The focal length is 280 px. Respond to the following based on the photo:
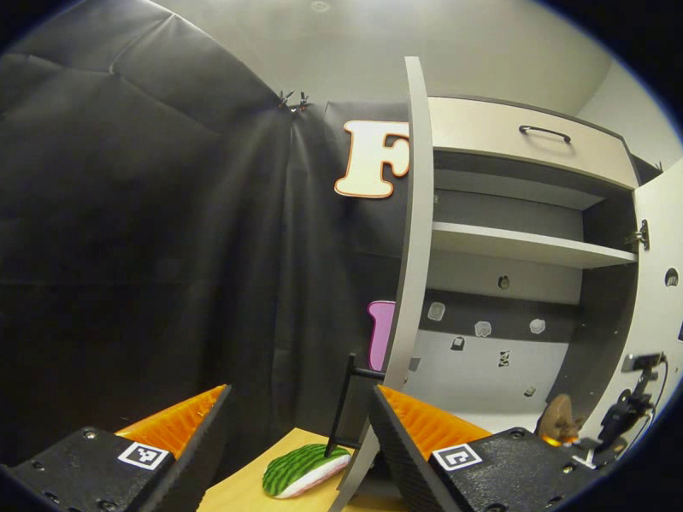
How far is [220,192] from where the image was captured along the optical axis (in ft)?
2.126

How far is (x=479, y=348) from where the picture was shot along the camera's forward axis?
2.299 ft

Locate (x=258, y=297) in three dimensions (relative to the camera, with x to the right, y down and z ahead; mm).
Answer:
(-293, 169, 927)

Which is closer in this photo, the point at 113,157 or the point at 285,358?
the point at 113,157

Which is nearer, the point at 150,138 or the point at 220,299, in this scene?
the point at 150,138

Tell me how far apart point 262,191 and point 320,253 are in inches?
13.91

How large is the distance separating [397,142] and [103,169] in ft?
3.056

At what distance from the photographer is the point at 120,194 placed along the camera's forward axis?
338 millimetres

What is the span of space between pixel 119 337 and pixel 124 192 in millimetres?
303

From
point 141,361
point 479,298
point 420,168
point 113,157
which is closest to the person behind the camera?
point 420,168

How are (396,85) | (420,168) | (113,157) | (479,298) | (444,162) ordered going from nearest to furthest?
(420,168), (113,157), (444,162), (479,298), (396,85)

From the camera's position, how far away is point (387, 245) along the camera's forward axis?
98.0cm

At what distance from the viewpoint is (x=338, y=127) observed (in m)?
1.043

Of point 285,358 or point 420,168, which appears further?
point 285,358

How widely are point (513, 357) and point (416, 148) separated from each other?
77.3 cm

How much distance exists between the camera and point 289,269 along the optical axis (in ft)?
3.612

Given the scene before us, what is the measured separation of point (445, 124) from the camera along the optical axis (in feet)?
1.579

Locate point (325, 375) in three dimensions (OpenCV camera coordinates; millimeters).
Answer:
(-55, 565, 1039)

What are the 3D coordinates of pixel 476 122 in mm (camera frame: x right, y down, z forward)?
(292, -315, 458)

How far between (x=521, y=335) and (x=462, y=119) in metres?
0.669

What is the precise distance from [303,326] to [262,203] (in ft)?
1.888

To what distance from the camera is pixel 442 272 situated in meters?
0.769

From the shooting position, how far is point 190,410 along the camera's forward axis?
0.094 metres
